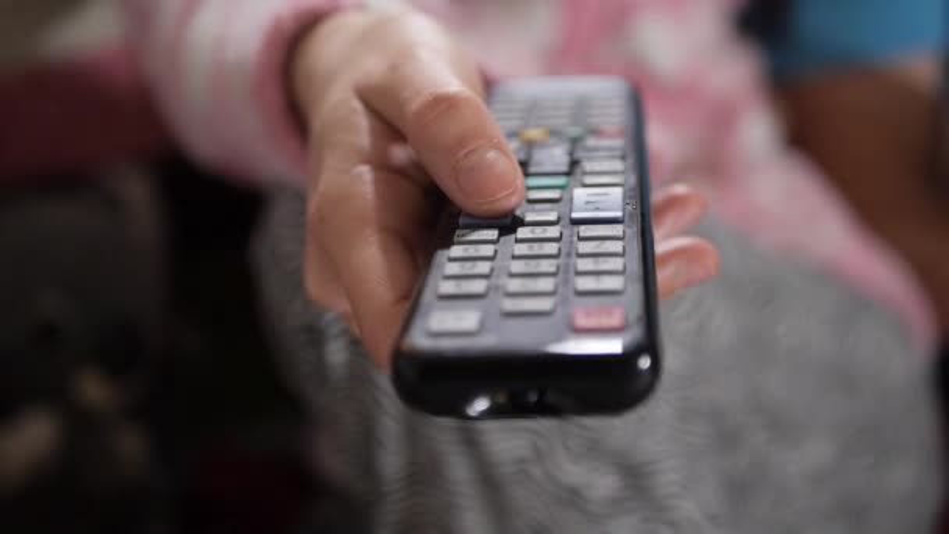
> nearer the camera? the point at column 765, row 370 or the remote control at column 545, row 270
The remote control at column 545, row 270
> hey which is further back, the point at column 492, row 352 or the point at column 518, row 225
The point at column 518, row 225
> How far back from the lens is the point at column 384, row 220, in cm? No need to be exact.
~36 cm
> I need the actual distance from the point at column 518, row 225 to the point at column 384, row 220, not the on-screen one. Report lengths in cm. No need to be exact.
~3 cm
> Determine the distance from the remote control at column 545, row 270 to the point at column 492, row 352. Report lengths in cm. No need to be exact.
~4 cm
